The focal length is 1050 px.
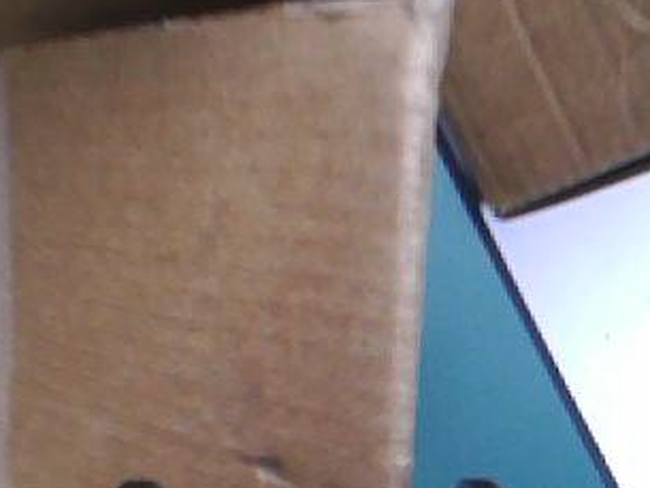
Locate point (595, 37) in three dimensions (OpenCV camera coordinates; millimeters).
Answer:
(50, -38, 198)

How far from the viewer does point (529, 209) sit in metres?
0.23

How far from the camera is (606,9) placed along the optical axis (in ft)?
0.64

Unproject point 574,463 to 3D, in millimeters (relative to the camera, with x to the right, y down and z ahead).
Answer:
(57, 50, 240)

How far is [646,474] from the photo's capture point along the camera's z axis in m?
0.24

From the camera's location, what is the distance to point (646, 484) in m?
0.24

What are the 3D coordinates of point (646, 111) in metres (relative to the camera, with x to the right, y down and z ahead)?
(0.058, -0.024, 0.195)

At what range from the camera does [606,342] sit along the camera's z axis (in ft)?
0.79

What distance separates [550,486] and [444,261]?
57mm

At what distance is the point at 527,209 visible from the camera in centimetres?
23.1

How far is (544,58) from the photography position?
0.21 metres

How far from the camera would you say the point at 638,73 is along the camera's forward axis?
0.639 feet

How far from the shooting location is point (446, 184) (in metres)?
0.23
